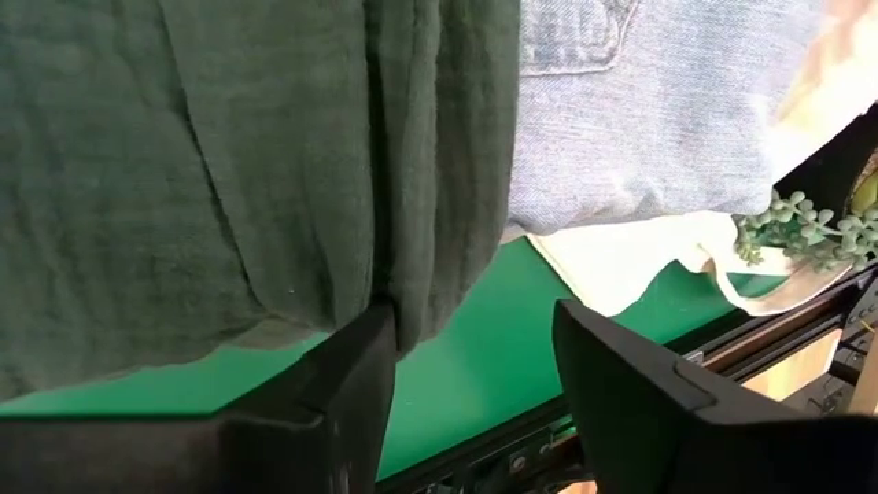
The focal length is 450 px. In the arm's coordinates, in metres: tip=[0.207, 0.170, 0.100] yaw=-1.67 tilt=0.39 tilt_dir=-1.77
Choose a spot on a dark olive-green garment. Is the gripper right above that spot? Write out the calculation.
Dark olive-green garment: pixel (257, 144)
Where the gripper would land: (449, 289)
Error right in the image ~ -0.044 m
Error up in the image ~ 0.040 m
Image right, in the arm's axes = (cos(yaw), sin(yaw)) = (cos(-1.67), sin(-1.67)) = (-0.099, -0.995)
Image up, in the arm's axes = (-sin(yaw), cos(yaw)) = (0.995, -0.099)
Move = error right * image right + error up * image up = -0.044 * (-0.099, -0.995) + 0.040 * (0.995, -0.099) = (0.044, 0.040) m
Goal = tip + move = (0.207, 0.170) + (0.044, 0.040) = (0.251, 0.210) m
Length of the move = sqrt(0.044**2 + 0.040**2) = 0.059 m
Lined up (within 0.02 m)? 0.059 >= 0.02, so no
